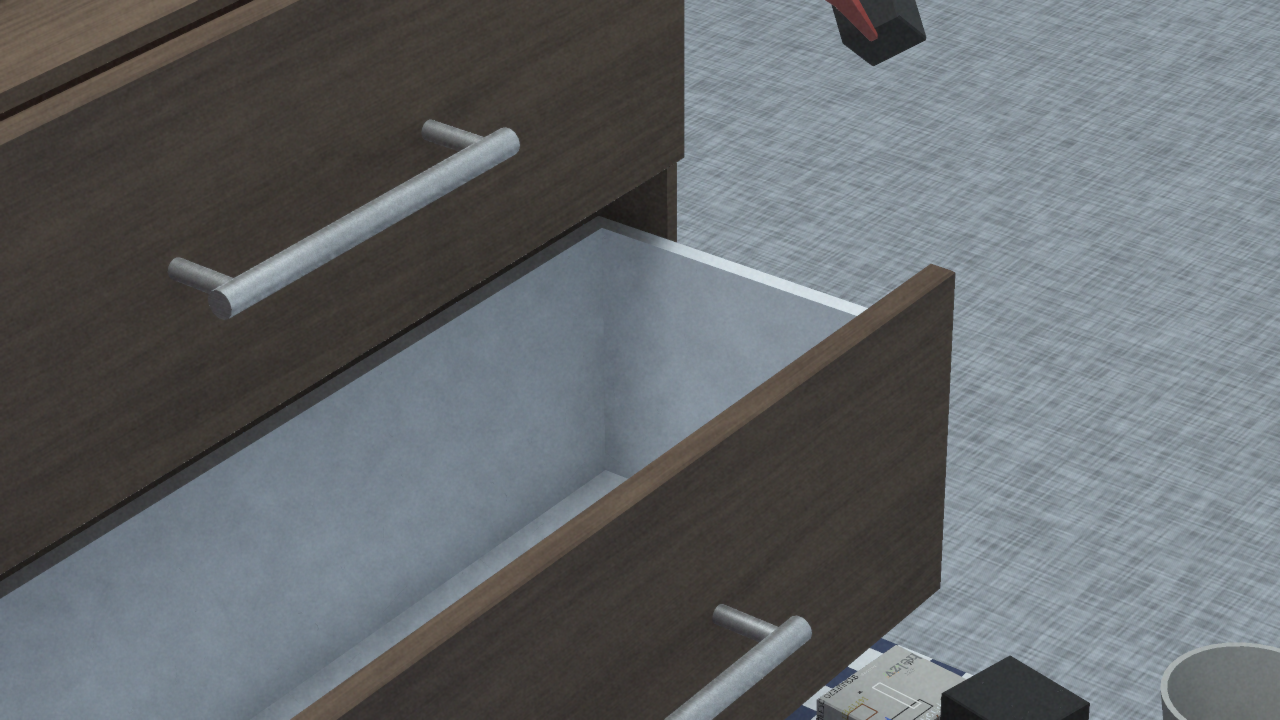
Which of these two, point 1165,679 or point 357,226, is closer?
point 357,226

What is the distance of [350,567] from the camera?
1303mm

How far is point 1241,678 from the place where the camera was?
1.482 meters

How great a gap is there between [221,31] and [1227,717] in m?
0.637

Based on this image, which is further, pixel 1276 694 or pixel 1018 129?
pixel 1018 129

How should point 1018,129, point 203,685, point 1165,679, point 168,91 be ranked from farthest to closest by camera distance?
point 1018,129
point 1165,679
point 203,685
point 168,91

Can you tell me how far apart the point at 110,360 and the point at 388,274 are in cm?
14.5

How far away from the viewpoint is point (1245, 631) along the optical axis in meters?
3.103

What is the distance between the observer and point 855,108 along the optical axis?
162.00 inches

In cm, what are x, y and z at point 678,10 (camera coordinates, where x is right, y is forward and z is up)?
(1.6, 130.9, 14.2)

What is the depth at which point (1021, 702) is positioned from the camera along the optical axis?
1.458 meters

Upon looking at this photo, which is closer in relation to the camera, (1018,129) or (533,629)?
(533,629)

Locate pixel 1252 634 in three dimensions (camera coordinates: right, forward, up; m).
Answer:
(0.588, 3.099, -0.264)

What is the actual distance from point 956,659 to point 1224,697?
1.587 m

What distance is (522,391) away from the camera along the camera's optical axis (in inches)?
53.78

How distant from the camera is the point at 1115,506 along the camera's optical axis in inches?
129.82

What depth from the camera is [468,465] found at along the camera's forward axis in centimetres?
135.0

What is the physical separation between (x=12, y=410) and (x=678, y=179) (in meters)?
2.906

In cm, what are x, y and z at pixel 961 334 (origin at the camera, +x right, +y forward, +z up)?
(35.9, 360.8, 2.9)

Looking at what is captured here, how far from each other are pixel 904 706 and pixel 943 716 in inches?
2.36

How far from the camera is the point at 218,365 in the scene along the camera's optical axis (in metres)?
1.139

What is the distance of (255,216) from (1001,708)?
48.6cm

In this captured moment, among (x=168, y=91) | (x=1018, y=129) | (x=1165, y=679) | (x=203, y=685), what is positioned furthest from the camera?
(x=1018, y=129)
